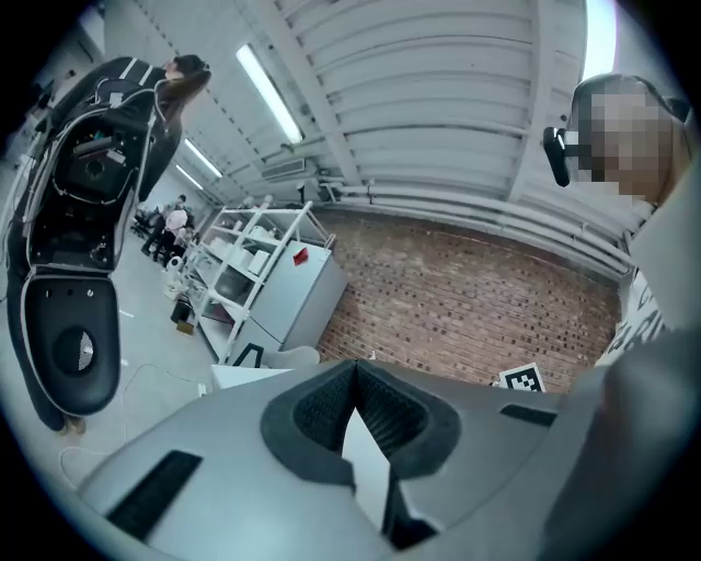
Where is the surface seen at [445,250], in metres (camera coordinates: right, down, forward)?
(1.026, -0.325, 1.700)

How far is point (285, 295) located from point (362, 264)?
98.1cm

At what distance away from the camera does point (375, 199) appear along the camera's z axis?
6.519 ft

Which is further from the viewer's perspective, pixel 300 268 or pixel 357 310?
pixel 357 310

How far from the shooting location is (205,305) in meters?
1.757

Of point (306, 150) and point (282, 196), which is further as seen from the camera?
point (282, 196)

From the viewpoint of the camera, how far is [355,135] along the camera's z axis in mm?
1624

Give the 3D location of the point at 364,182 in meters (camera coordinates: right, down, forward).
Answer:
(0.163, -1.474, 2.299)

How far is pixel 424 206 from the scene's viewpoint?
1722 mm

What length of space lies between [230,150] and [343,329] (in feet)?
13.225

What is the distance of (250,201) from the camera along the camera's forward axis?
2633mm

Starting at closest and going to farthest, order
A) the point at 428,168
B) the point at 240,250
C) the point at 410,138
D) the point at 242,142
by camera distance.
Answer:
the point at 410,138 < the point at 428,168 < the point at 240,250 < the point at 242,142

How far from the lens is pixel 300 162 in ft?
6.712

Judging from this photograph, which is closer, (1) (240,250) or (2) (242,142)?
(1) (240,250)

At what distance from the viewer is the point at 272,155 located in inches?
94.15

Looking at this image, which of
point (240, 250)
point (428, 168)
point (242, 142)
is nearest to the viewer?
point (428, 168)

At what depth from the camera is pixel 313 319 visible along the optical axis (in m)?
1.471

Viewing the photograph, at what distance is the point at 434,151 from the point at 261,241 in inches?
86.88

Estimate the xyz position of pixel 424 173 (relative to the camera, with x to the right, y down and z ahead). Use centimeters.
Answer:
(86.5, -129.1, 172.8)

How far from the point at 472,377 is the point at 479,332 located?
407 millimetres

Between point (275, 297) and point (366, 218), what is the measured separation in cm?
162.3

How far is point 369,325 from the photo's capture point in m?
1.638

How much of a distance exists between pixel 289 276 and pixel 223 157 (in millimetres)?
3831
